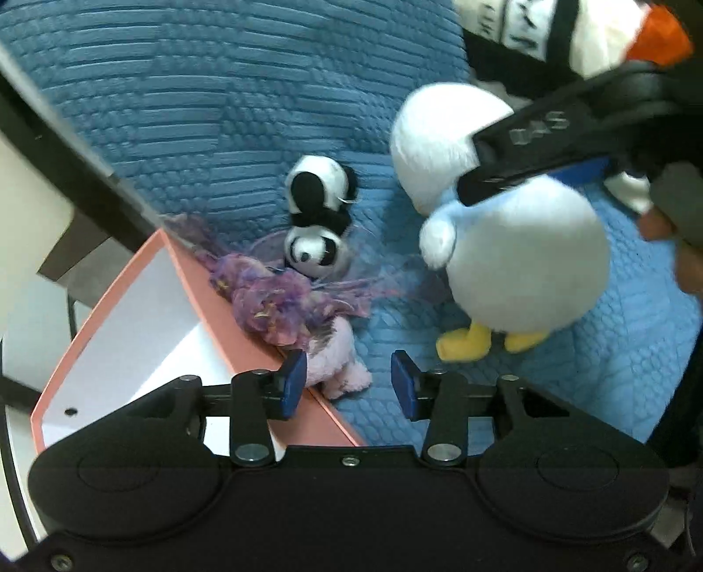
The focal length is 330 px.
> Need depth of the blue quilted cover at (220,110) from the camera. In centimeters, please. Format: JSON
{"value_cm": 22.4}
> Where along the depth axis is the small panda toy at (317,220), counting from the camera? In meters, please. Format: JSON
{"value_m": 0.294}
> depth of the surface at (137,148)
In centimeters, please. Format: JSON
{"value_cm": 20.7}
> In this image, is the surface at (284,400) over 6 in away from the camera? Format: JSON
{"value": false}
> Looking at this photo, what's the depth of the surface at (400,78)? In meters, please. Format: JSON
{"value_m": 0.262}
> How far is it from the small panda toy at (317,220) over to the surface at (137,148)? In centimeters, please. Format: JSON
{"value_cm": 17.8}
